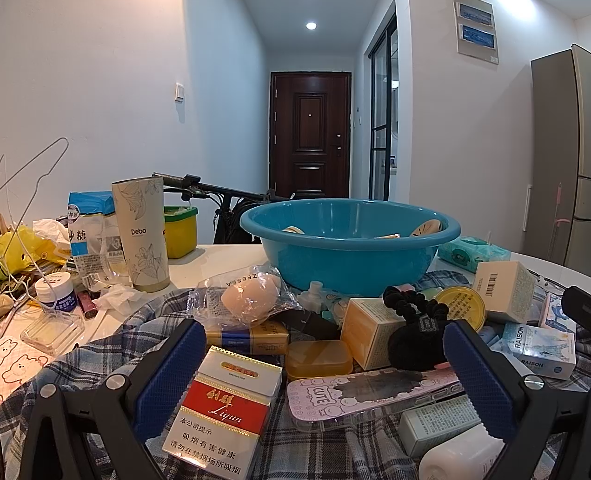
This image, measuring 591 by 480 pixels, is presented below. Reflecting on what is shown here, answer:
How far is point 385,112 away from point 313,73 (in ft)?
6.296

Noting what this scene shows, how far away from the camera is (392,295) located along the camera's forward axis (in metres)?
0.234

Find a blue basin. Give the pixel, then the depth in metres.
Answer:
[349,244], 0.290 metres

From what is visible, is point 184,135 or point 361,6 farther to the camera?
point 361,6

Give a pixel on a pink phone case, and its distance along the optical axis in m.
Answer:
(372, 388), 0.184 m

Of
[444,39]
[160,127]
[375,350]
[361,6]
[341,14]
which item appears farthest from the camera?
[341,14]

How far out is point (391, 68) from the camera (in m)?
2.073

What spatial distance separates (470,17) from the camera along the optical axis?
1.144m

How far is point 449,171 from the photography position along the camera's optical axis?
1.485 metres

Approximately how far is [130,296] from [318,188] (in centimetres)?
399.5

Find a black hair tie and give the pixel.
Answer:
[414, 319]

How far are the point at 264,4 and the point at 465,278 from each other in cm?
291.5

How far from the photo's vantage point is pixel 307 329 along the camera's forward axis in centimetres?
23.8

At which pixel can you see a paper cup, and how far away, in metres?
(139,235), 0.361 metres

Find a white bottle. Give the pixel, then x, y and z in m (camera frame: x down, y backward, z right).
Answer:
(460,463), at (0.120, -0.097, 0.083)

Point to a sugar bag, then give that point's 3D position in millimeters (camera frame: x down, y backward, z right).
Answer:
(89, 230), at (-14, -355, -318)

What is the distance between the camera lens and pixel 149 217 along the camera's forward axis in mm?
364

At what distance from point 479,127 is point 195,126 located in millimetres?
1696

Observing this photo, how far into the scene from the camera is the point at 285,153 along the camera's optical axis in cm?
406.7

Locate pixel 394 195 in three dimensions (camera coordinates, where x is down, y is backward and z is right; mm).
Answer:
(-371, -2274, 819)

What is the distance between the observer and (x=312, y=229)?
1.885 feet

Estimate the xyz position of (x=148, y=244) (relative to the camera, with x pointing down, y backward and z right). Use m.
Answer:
(0.006, -0.372, -0.211)

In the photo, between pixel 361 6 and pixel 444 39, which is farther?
pixel 361 6
